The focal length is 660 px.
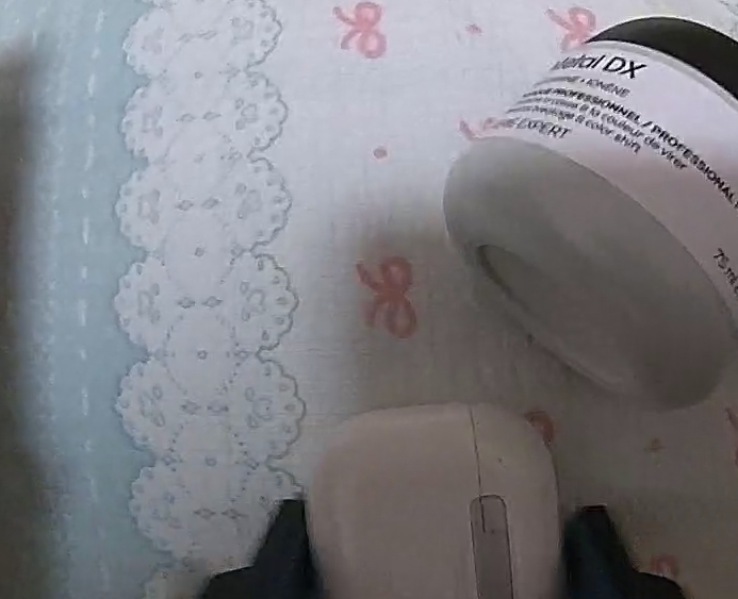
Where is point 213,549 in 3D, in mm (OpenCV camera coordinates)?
(-29, 45, 111)

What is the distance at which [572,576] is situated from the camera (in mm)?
101

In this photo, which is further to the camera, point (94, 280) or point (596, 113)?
point (94, 280)

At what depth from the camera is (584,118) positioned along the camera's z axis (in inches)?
3.26

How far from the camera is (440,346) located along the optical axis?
116 mm

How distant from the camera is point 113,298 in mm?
122

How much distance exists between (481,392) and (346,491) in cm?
3.0

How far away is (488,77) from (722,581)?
112mm

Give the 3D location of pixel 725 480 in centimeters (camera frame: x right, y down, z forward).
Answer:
(6.8, 3.4, 10.8)

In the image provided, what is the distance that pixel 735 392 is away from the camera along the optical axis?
0.112m

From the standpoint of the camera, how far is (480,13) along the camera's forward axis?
0.429 feet

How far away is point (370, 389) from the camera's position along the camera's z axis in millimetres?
115

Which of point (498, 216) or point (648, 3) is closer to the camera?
point (498, 216)

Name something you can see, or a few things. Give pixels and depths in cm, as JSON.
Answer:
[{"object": "white earbud case", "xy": [436, 567], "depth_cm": 10.0}]

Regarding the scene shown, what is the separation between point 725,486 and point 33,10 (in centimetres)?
19.2

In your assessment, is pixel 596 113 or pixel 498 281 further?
pixel 498 281

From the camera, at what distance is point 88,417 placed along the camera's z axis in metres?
0.117

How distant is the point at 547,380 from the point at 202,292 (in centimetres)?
6.6
